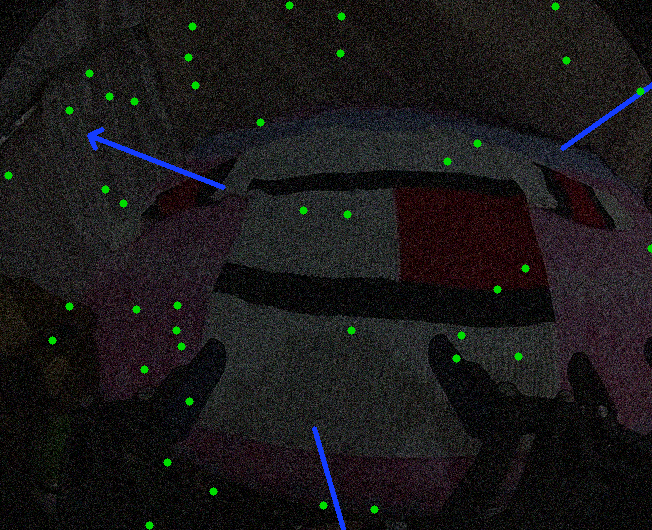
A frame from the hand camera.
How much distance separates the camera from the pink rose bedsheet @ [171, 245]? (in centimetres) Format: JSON {"estimate_cm": 37.6}
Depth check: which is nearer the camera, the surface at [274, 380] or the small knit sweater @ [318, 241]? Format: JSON {"estimate": "surface at [274, 380]"}
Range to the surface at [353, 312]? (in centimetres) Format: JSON {"estimate_cm": 25.8}
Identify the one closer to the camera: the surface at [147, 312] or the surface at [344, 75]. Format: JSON {"estimate": "surface at [147, 312]"}
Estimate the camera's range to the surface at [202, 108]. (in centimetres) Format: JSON {"estimate_cm": 54.7}
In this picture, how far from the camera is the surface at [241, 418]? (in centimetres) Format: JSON {"estimate_cm": 20.5}
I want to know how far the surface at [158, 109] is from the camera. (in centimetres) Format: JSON {"estimate_cm": 45.8}
